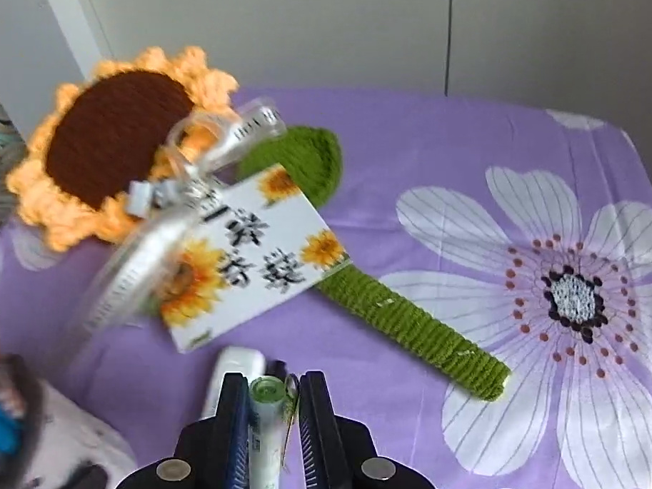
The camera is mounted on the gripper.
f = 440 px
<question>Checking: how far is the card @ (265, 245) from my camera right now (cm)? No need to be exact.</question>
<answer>26 cm.</answer>
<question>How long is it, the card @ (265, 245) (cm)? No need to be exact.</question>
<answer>11 cm.</answer>
